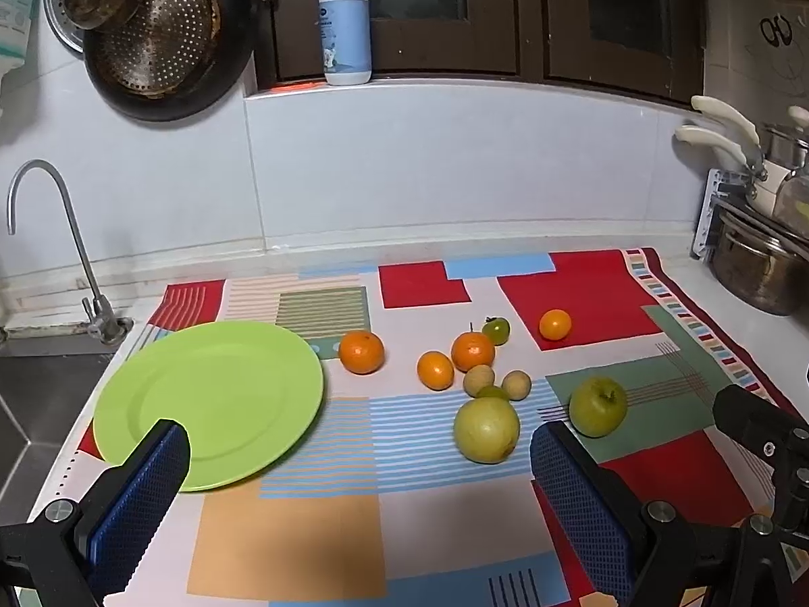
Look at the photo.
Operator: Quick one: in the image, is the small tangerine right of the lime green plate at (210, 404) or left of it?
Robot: right
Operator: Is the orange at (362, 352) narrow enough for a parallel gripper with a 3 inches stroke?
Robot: yes
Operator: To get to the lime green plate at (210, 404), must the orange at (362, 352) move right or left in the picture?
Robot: left
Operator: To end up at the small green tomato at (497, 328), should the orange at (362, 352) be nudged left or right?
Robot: right
